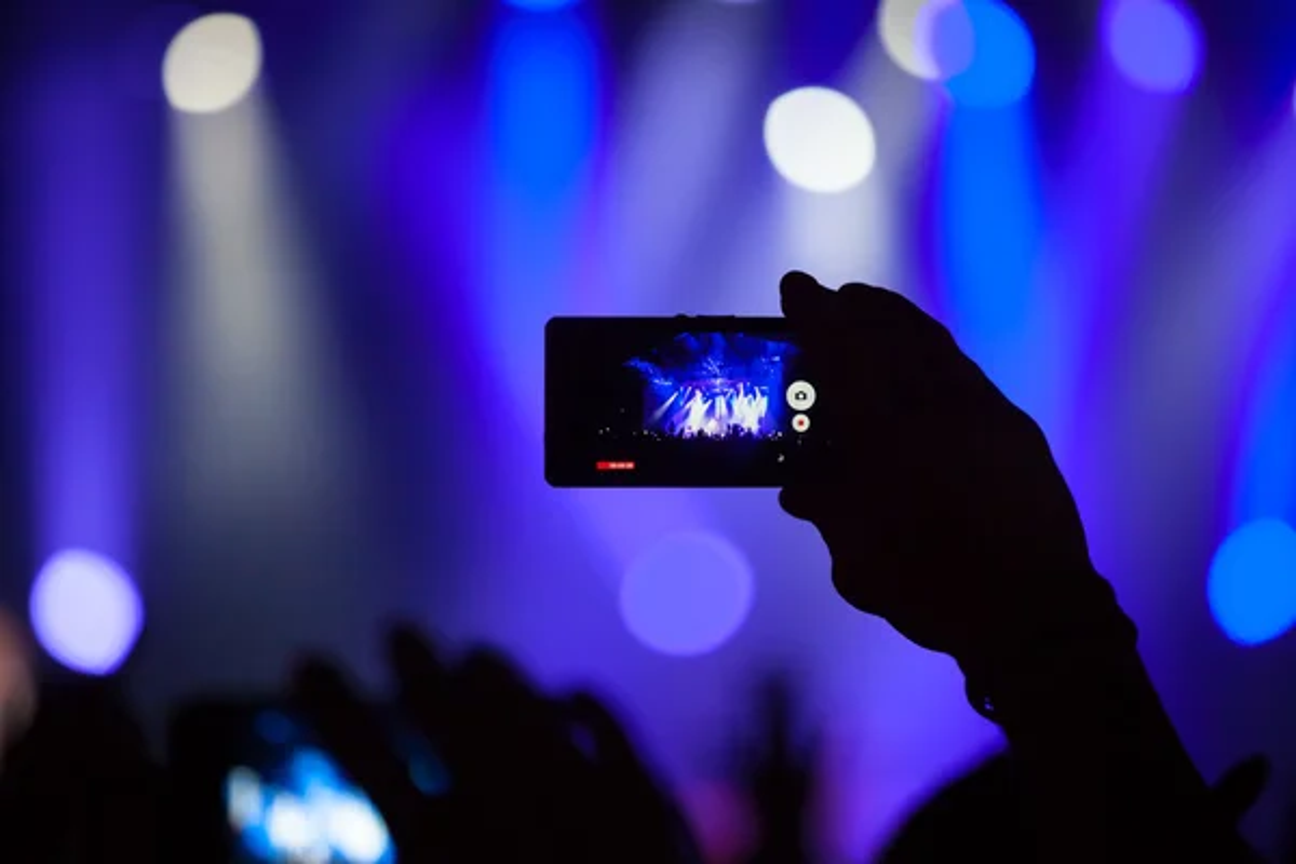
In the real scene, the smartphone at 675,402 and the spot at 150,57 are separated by 13 inches, point to point.
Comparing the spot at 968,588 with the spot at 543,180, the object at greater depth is the spot at 543,180.
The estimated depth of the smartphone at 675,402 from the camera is 30 inches.
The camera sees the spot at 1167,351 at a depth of 34 inches.
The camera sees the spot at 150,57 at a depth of 34 inches.
